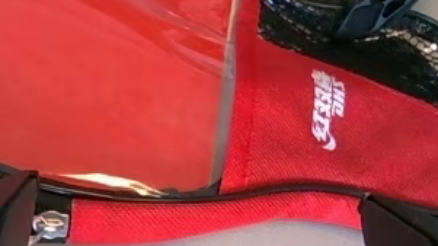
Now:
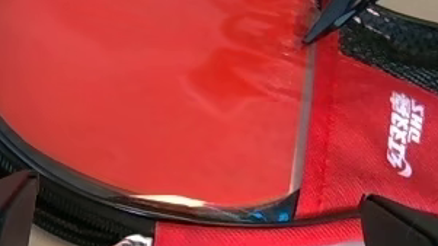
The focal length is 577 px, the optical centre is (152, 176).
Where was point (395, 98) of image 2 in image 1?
[316, 74]
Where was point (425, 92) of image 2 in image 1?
[343, 70]
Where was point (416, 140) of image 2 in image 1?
[340, 113]
